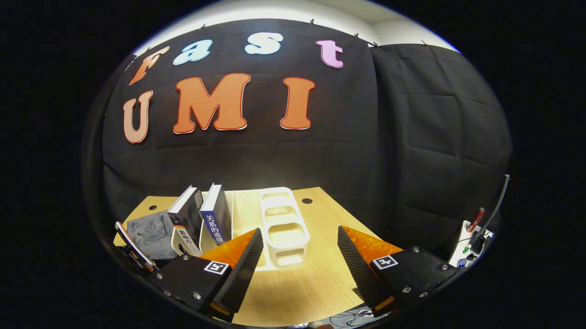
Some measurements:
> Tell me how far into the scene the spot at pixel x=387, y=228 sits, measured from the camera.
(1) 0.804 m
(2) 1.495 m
1
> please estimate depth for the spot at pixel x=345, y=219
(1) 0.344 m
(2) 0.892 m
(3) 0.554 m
3
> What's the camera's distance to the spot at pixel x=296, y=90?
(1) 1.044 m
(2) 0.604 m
2
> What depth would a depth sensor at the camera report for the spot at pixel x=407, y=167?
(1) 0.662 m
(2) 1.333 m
1
